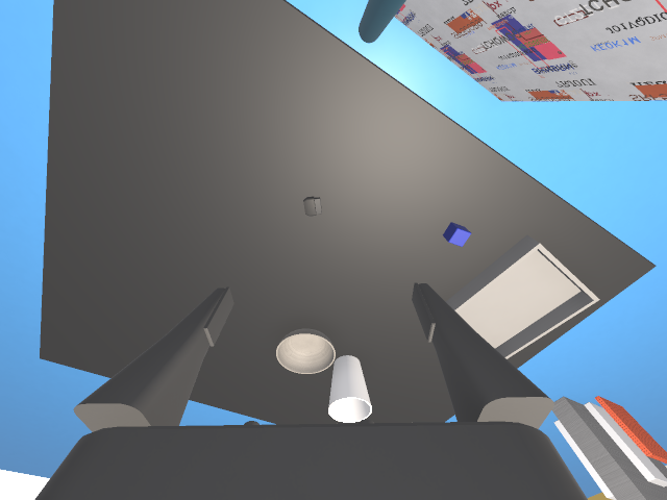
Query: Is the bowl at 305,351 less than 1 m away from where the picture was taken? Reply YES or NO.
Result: YES
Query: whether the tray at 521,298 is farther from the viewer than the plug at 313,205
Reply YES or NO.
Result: YES
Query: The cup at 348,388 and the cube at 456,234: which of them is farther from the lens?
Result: The cup is further.
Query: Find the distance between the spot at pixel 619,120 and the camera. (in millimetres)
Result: 1228 mm or so.
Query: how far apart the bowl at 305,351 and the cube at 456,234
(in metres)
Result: approx 0.395 m
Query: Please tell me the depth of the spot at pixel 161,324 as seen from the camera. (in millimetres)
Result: The camera is 546 mm from the spot at pixel 161,324.
